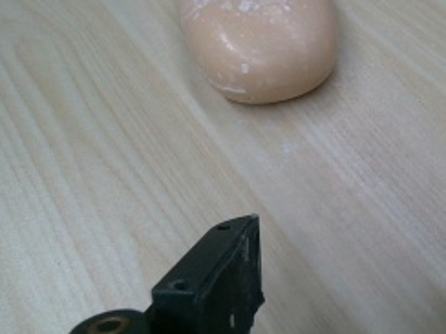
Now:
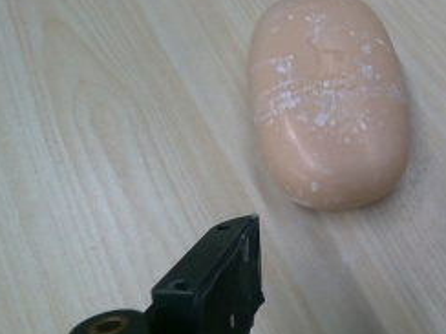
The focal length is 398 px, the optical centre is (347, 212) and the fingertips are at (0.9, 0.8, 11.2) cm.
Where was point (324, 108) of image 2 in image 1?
out of view
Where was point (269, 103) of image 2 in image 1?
out of view
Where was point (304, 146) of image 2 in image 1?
[230, 30]
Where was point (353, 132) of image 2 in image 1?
[277, 13]
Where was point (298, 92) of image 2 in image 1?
out of view
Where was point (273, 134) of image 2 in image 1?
[199, 25]
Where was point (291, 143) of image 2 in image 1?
[217, 30]
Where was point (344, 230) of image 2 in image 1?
[284, 125]
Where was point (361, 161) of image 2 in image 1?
[287, 38]
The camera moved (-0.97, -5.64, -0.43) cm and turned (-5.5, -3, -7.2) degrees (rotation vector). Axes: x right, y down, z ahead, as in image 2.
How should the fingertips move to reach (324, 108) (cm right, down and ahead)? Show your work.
In image 1: out of view, so can't triangulate
Estimated depth: about 13.6 cm
Right of the camera = (x - centre x) * depth / focal length = (324 - 347) * 13.6 / 398 = -0.8 cm
Down from the camera = (y - centre y) * depth / focal length = (108 - 212) * 13.6 / 398 = -3.6 cm
From the fingertips = (right, down, depth) - fingertips = (-0.8, -3.6, 13.6) - (0.9, 0.8, 11.2) = (-1.7, -4.4, 2.4) cm
Between the fingers? no
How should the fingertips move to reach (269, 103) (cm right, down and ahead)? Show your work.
In image 1: out of view, so can't triangulate
Estimated depth: about 13.9 cm
Right of the camera = (x - centre x) * depth / focal length = (269 - 347) * 13.9 / 398 = -2.7 cm
Down from the camera = (y - centre y) * depth / focal length = (103 - 212) * 13.9 / 398 = -3.8 cm
From the fingertips = (right, down, depth) - fingertips = (-2.7, -3.8, 13.9) - (0.9, 0.8, 11.2) = (-3.6, -4.6, 2.7) cm
Between the fingers? no
